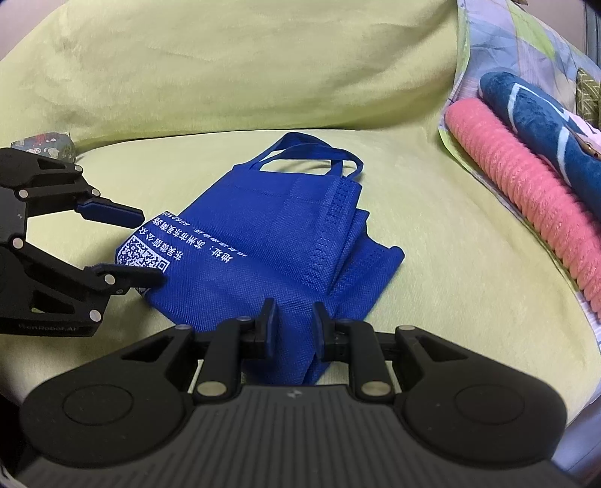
Can you tell me whether the sofa backrest @ x=225, y=68 or the bag @ x=271, y=240 is closer to the camera?
the bag
Find the depth of the spot at x=291, y=181. Roughly is fine.
21 centimeters
depth from camera for the spot at x=282, y=221
Roughly is fine.
20 centimeters
Depth to the spot at x=142, y=273, please. Roughly is fine.
16 centimeters
